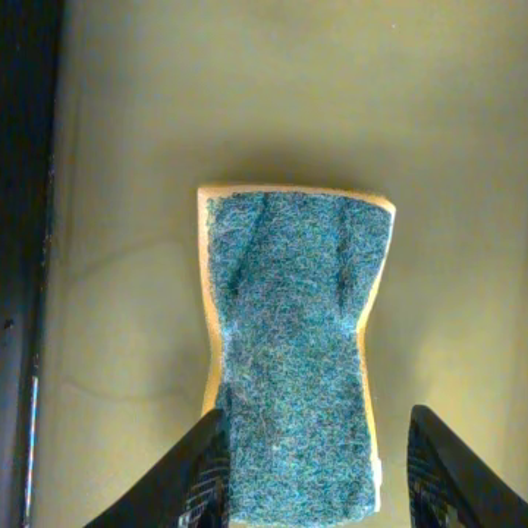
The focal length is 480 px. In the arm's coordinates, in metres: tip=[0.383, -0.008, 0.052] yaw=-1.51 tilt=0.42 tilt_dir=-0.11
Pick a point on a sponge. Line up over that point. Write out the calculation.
Sponge: at (294, 241)
Where the gripper would land: (309, 385)
Offset right in the picture ~ -0.005 m
Offset up in the picture ~ 0.038 m
Picture right, in the arm's axes = (cos(yaw), sin(yaw)) = (cos(-1.51), sin(-1.51)) = (0.061, -0.998)
Picture up, in the arm's axes = (-sin(yaw), cos(yaw)) = (0.998, 0.061)
Move = offset right * picture right + offset up * picture up = -0.005 * (0.061, -0.998) + 0.038 * (0.998, 0.061) = (0.038, 0.007) m
Goal = tip + move = (0.383, -0.008) + (0.038, 0.007) = (0.421, -0.001) m
Length of the move = sqrt(0.038**2 + 0.007**2) = 0.039 m
Lined up before the move (within 0.02 m)? 0.039 >= 0.02, so no
